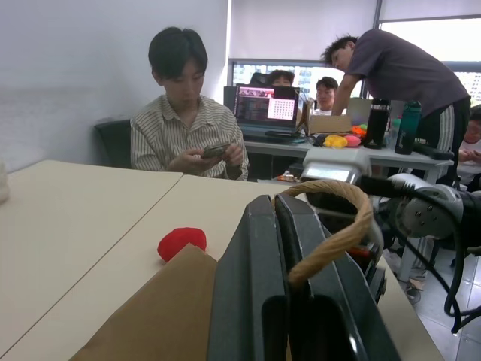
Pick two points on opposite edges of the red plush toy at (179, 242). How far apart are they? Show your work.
Actual span ≈ 7.2 cm
Edges: (157, 249), (205, 235)
Span in the image = √((205 - 157)² + (249 - 235)²) = 50 px
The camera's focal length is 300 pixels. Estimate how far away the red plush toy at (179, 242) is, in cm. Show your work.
Distance from the camera = focal length · actual span / span in the image = 300 · 7.2 / 50 = 43.2 cm
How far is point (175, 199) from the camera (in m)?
0.644
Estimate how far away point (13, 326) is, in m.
0.305
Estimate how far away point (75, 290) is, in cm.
36.1
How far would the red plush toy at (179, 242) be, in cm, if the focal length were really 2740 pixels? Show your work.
Distance from the camera = focal length · actual span / span in the image = 2740 · 7.2 / 50 = 394.6 cm
